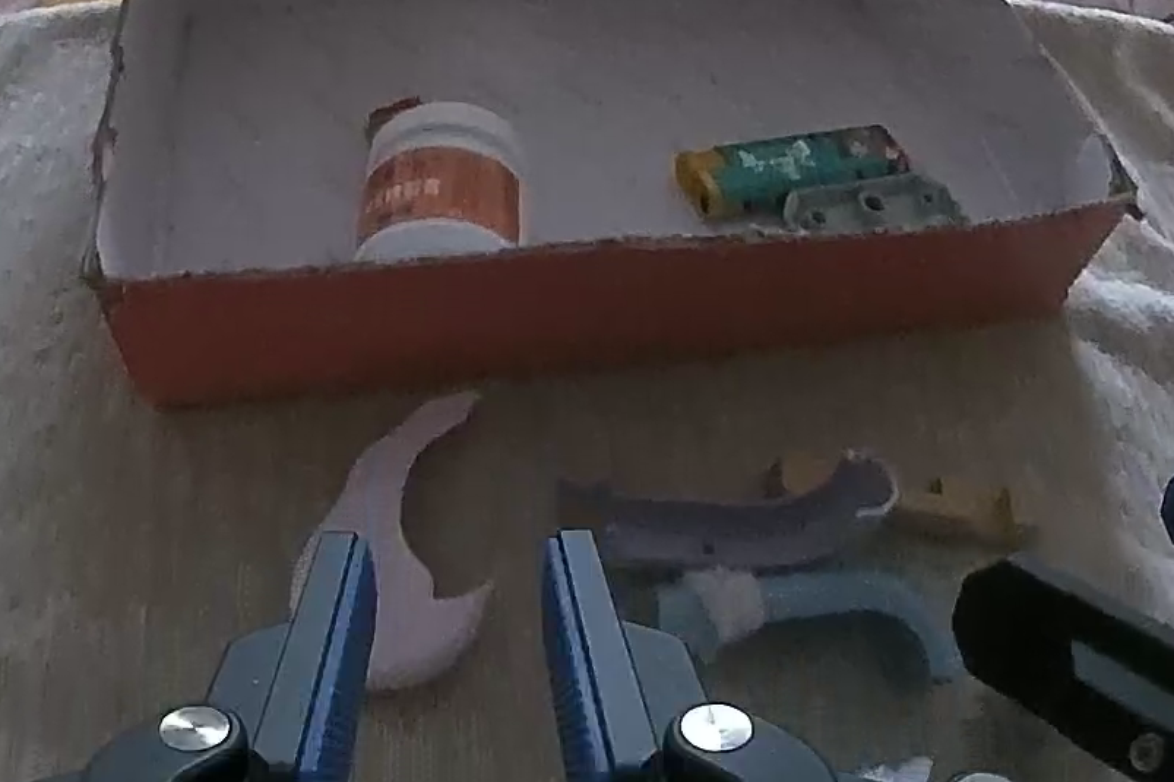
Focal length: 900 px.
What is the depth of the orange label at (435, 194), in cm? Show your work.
Physical size ≈ 3.5 cm
Edge pixels: (364, 194), (518, 194)
Apparent size = 518 − 364 = 154 px
Depth = focal length × physical size / apparent size = 900 × 3.5 / 154 = 20.5 cm
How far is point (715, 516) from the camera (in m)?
0.190
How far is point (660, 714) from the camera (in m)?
0.083
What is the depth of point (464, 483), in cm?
20.4
